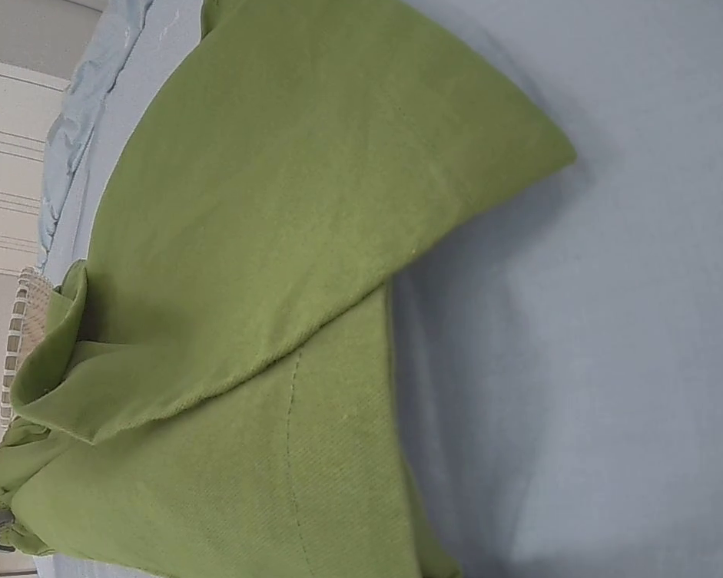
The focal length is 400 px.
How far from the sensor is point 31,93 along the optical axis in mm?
1053

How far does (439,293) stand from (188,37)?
34.4 centimetres

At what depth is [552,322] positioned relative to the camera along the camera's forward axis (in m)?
0.075

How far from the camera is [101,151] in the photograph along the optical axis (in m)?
0.523

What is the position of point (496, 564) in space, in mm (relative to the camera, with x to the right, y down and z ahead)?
(29, 50, 66)

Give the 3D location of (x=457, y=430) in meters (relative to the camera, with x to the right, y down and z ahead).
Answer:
(0.021, 0.028, 0.081)

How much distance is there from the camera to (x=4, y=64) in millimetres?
919

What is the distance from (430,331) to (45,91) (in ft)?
5.291

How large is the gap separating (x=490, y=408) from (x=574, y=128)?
6.0 cm

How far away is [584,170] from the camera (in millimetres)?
78

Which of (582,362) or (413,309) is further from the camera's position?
(413,309)

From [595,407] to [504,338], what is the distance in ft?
0.072

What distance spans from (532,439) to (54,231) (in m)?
1.280

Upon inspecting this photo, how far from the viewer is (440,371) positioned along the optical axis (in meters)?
0.088

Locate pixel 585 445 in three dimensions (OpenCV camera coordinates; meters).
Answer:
(0.041, 0.024, 0.064)

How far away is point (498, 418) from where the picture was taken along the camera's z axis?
0.249 ft

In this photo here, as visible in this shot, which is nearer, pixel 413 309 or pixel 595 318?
pixel 595 318

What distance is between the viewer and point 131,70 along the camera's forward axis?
0.499 m

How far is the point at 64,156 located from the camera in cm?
77.7

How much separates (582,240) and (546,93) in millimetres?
36
